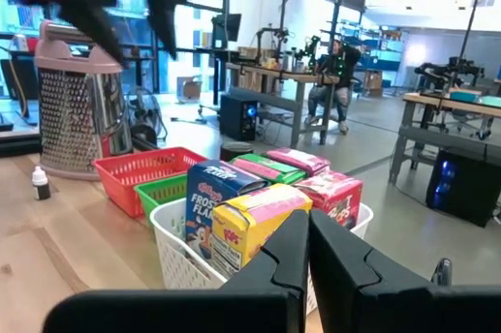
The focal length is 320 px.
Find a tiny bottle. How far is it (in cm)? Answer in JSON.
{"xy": [39, 177], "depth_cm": 44.1}
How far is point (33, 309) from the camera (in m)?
0.278
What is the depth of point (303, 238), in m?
0.081
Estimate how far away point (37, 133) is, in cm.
66.3
